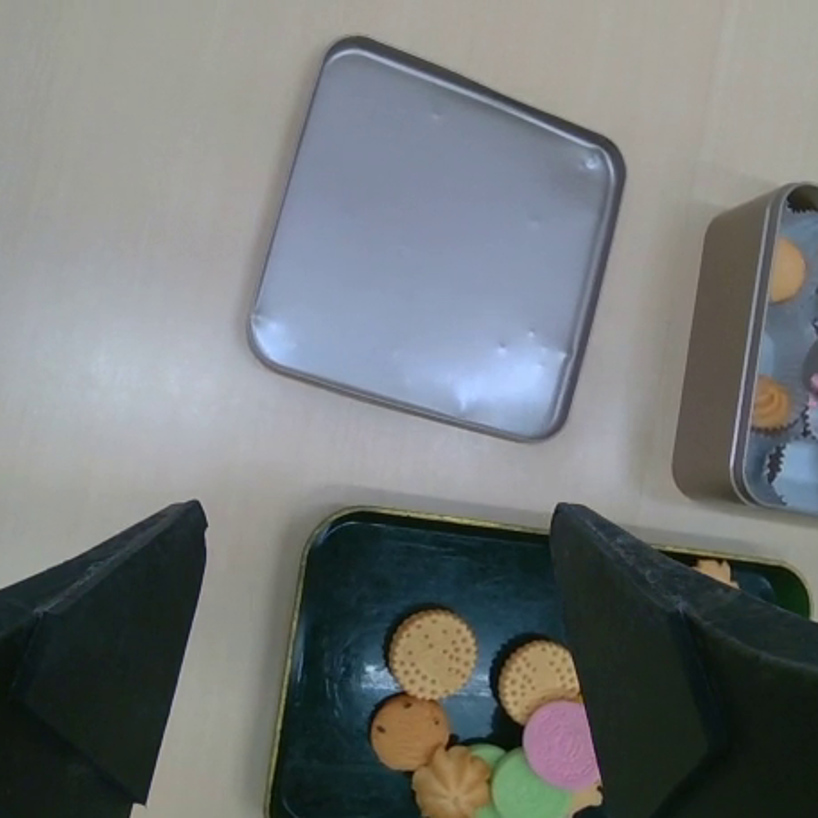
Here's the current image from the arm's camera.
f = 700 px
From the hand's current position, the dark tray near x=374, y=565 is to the left.
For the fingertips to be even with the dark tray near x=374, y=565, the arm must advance 0.104 m.
